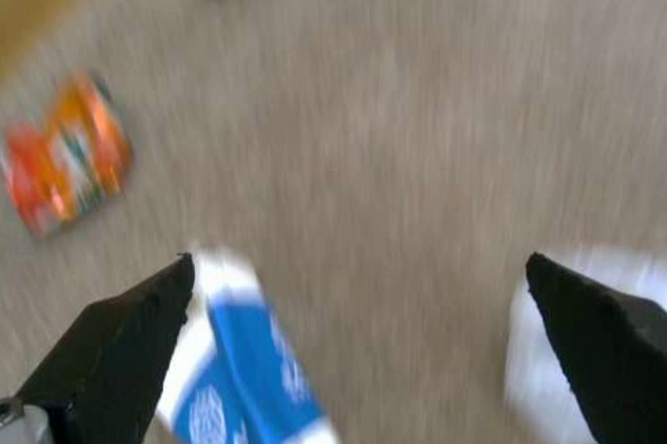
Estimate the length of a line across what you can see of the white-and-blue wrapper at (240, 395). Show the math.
Real size ≈ 7.7 cm
Opposite edges: (172, 430), (300, 365)
Size in pixels = √((300 - 172)² + (430 - 365)²) = 144 px
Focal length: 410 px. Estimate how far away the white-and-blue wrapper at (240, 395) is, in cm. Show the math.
Depth = focal length × real size / size in pixels = 410 × 7.7 / 144 = 21.9 cm
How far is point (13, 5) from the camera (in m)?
0.40
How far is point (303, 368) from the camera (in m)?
0.23
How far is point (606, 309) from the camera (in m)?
0.09
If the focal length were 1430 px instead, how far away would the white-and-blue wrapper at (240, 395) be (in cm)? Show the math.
Depth = focal length × real size / size in pixels = 1430 × 7.7 / 144 = 76.5 cm
